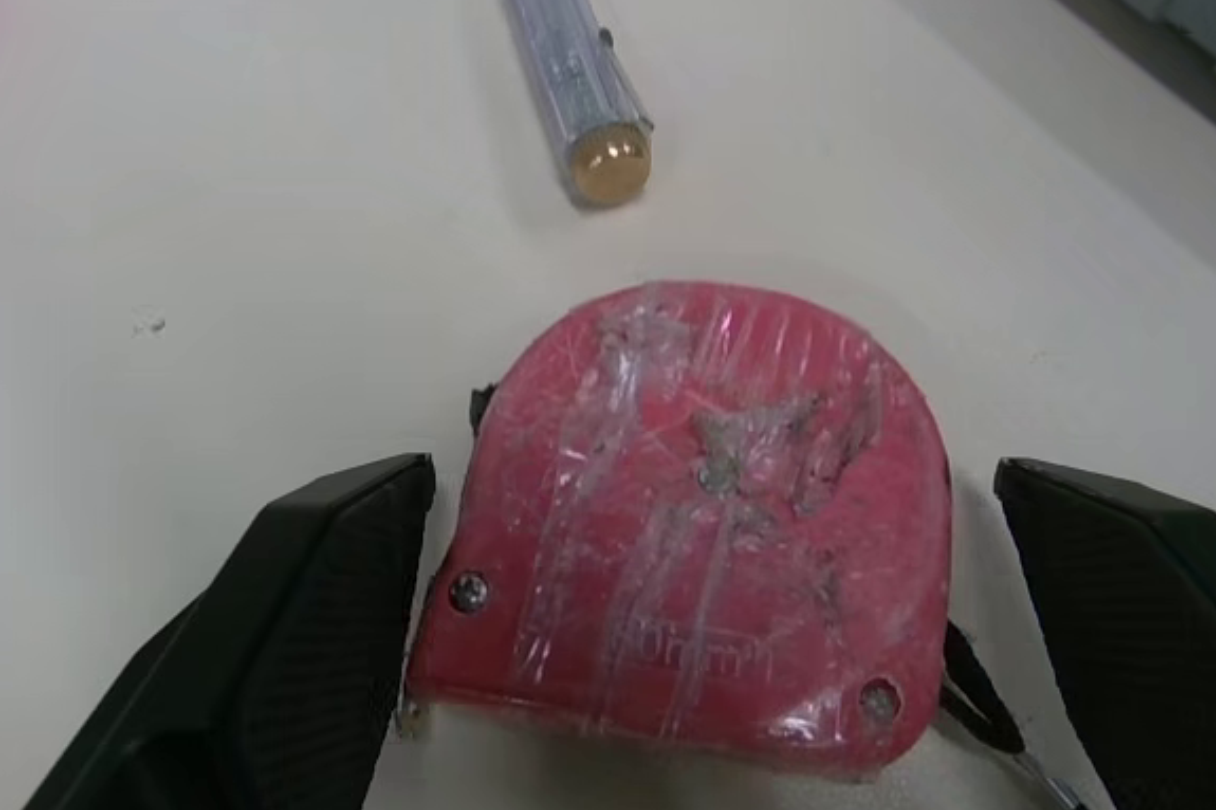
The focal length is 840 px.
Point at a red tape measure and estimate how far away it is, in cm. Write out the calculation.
Location: (694, 512)
Edges: (469, 473), (947, 561)
Span in pixels = √((947 − 469)² + (561 − 473)²) = 486 px
Actual span ≈ 5.0 cm
Depth = focal length × actual span / span in pixels = 840 × 5.0 / 486 = 8.6 cm
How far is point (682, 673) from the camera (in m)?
0.078
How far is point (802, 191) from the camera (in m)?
0.124
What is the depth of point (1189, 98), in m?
0.129
